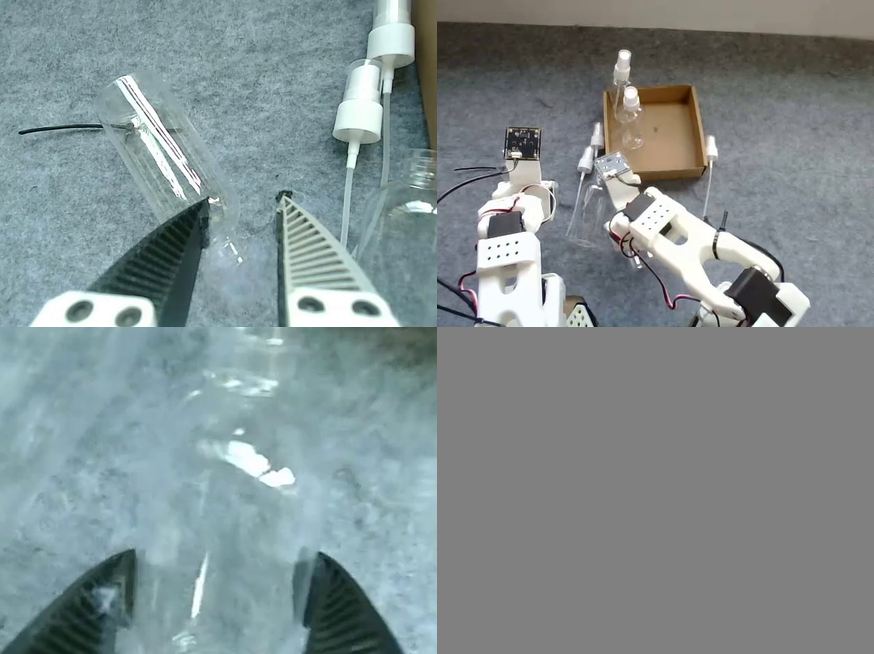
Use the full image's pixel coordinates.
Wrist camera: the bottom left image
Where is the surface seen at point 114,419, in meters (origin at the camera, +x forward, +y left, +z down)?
(0.123, 0.027, -0.018)

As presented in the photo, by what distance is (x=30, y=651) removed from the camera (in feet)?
0.281

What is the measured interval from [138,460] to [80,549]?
31 mm

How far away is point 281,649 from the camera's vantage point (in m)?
0.135

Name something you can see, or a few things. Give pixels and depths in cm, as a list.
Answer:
- open bottle [241, 465]: 12.4 cm

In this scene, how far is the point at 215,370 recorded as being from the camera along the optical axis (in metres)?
0.119

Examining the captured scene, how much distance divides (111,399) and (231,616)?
6.6 centimetres

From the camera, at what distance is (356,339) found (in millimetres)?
115

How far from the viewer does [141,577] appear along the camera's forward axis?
128 millimetres

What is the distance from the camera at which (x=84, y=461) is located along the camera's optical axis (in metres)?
0.127

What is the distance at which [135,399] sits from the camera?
0.399ft

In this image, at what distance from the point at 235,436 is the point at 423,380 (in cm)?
4.7

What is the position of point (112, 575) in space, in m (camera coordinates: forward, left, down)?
(0.112, 0.025, 0.020)

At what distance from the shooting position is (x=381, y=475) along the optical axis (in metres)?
0.124

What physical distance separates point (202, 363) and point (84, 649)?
0.232ft
